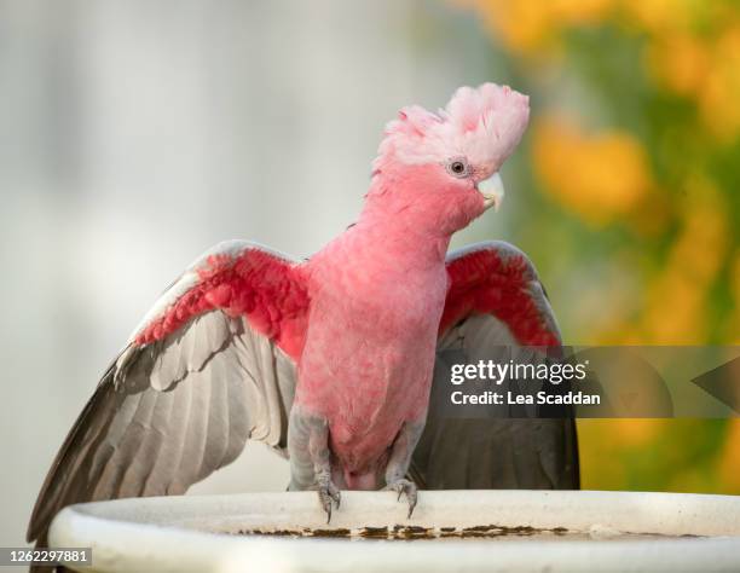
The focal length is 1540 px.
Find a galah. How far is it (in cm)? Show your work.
Pixel: (333, 345)
Endpoints: (33, 514), (512, 248)
Span in the image = sqrt((512 - 33)**2 + (514 - 248)**2) = 548 px
Real span ~ 36.0 cm
Depth = focal length * real span / span in the image = 1540 * 36.0 / 548 = 101.2 cm
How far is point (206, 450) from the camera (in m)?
1.038
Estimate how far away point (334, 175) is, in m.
1.287
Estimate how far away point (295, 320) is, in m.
1.048
